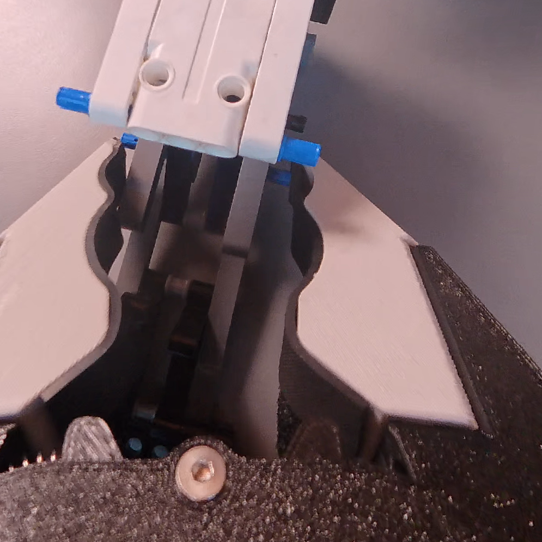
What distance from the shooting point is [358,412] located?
72 mm

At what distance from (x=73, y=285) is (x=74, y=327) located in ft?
0.034

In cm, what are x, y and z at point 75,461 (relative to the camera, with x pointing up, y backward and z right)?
(-2.4, -5.9, -2.6)

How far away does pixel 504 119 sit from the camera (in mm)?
187

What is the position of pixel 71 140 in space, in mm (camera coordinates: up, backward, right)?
(53, -161, -81)

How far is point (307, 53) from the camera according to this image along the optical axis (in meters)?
0.140

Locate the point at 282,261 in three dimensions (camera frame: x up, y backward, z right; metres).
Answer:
(0.006, -0.164, 0.003)

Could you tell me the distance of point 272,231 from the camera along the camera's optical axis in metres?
0.166

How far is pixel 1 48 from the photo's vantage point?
0.163 meters

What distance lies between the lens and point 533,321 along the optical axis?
17.3 centimetres

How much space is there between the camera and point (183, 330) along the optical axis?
128 millimetres

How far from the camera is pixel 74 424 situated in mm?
61

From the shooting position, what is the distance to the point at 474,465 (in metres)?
0.066
